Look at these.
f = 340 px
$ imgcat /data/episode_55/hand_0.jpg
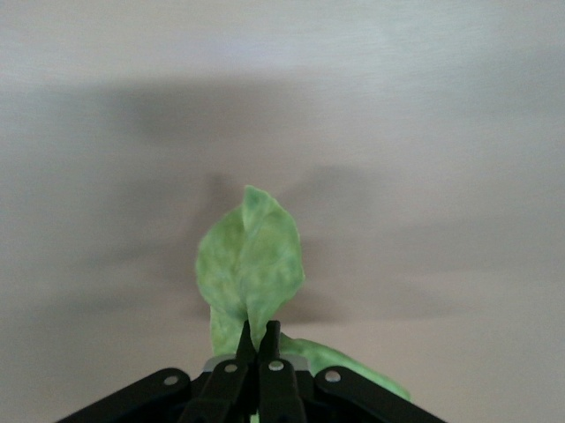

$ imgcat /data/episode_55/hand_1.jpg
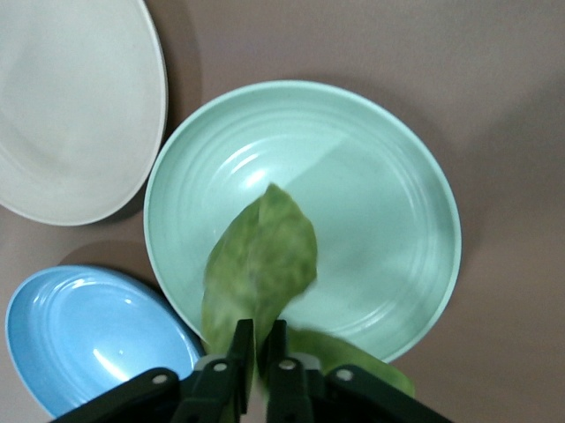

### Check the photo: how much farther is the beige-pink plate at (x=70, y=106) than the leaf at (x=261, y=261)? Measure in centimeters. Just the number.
8.4

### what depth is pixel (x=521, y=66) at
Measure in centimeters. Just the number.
17.2

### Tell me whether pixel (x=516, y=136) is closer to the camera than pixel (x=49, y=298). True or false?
true

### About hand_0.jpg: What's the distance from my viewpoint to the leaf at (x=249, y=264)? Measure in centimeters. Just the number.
14.9

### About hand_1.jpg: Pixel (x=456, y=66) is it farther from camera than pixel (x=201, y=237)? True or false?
false

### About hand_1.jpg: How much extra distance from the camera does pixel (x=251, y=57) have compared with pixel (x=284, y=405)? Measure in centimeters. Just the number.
11.0

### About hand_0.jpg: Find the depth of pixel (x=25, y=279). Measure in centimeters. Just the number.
22.0

